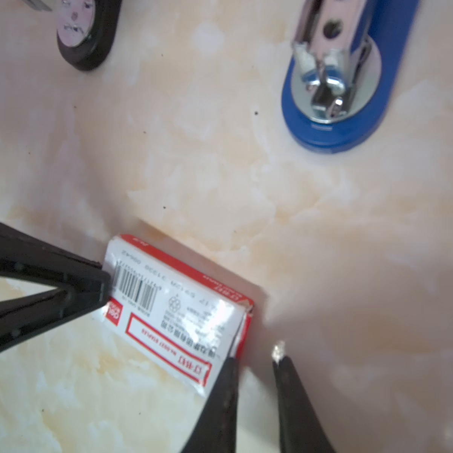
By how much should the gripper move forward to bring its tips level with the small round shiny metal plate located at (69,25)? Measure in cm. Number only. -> 10.2
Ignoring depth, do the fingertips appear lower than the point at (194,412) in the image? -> no
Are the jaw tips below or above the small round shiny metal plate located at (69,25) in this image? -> below
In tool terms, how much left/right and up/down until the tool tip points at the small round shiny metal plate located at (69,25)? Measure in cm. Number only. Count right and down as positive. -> (-9.6, -11.6)
